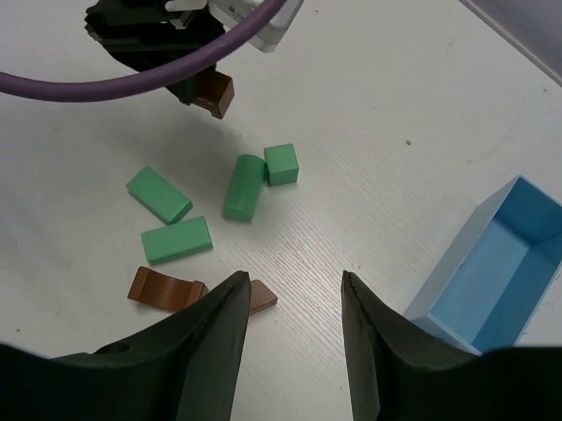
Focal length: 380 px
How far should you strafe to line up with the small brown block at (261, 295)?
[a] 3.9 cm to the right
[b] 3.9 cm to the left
[b] 3.9 cm to the left
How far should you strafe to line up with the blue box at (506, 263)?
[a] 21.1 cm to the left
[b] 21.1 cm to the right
[b] 21.1 cm to the right
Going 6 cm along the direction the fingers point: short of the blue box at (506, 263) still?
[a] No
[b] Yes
[b] Yes
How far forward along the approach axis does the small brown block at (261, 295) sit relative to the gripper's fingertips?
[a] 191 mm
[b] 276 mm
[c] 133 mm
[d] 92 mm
[d] 92 mm
